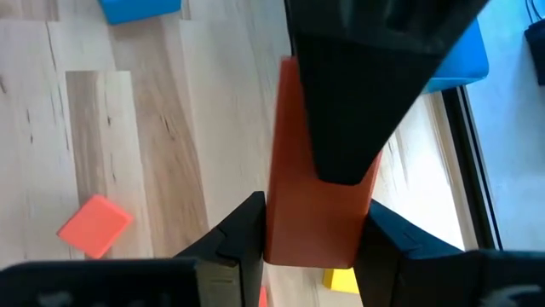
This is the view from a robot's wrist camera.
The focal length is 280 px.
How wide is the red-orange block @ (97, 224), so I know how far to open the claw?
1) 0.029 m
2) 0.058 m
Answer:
1
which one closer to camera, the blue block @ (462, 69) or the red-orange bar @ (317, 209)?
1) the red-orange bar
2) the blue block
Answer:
1
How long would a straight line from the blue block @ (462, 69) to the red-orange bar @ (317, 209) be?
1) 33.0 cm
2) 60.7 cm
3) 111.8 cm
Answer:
1
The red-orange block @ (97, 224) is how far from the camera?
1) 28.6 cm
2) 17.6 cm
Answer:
2
